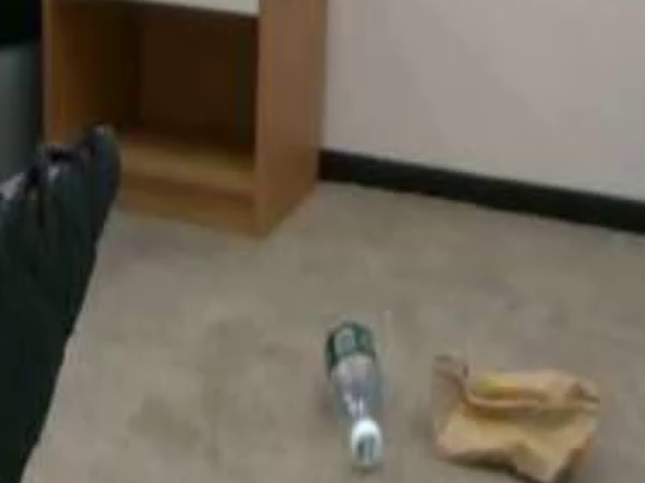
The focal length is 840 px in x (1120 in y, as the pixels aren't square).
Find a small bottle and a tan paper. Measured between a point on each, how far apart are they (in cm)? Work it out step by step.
Small bottle: at (350, 351), depth ≈ 92.7 cm
Tan paper: at (528, 423), depth ≈ 87.0 cm
Difference in the image plane ≈ 19.3 cm
Depth difference = 92.7 - 87.0 = 5.7 cm
Straight-line distance = sqrt(difference in the image plane^2 + depth difference^2) = sqrt(19.3^2 + 5.7^2) = 20.1 cm
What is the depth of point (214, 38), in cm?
162.2
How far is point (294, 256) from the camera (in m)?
1.318
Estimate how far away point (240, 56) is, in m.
1.605
